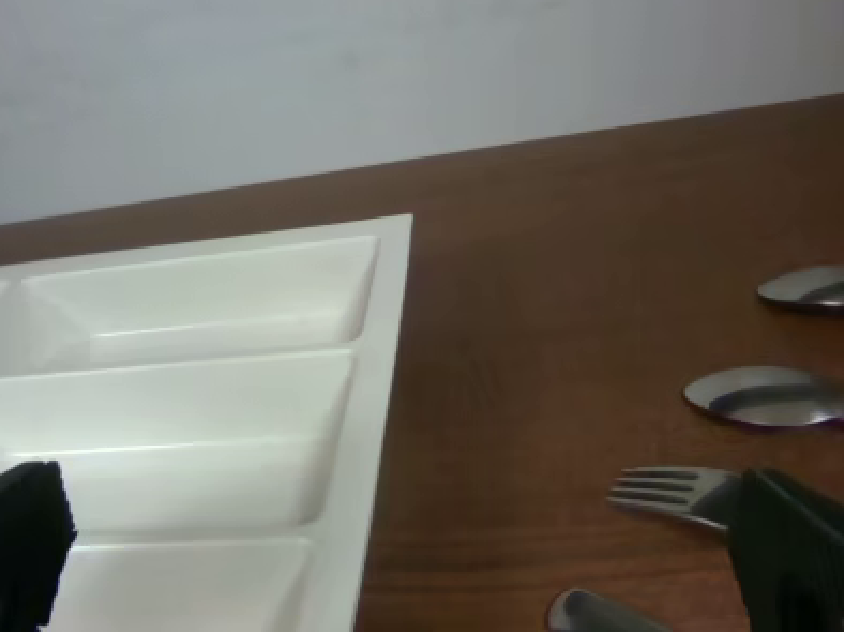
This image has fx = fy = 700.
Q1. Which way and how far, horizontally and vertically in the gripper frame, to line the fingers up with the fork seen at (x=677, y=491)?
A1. The sideways and vertical offset from the gripper's axis to the fork seen at (x=677, y=491) is 11.4 cm to the right and 13.4 cm down.

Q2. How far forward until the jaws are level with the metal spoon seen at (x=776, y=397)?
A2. 18.1 cm in the pointing direction.

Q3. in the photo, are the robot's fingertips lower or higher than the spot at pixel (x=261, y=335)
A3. In the photo, the robot's fingertips appear lower than the spot at pixel (x=261, y=335).

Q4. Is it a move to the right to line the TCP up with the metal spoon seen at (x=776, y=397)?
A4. yes

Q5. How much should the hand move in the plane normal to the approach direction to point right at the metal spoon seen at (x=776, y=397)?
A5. Move 17.0 cm to the right and 11.9 cm down.

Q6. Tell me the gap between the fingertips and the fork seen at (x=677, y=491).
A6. Something like 22.5 cm.

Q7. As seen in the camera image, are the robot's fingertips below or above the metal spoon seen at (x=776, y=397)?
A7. In the camera image, the robot's fingertips are below the metal spoon seen at (x=776, y=397).

